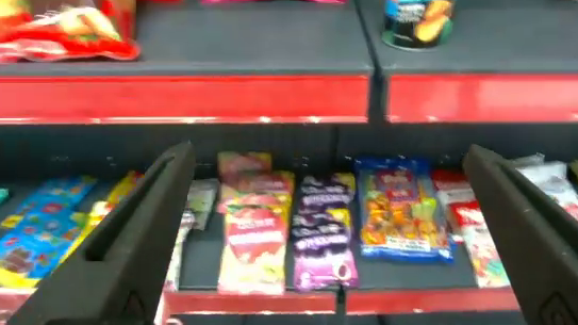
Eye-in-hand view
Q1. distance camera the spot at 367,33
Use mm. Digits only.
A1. 355

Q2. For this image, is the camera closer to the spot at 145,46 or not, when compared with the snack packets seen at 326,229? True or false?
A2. true

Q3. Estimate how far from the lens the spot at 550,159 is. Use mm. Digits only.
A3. 769

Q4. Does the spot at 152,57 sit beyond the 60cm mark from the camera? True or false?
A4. false

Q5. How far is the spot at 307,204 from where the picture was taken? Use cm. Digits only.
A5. 70.0

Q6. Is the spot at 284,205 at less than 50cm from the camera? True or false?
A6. false

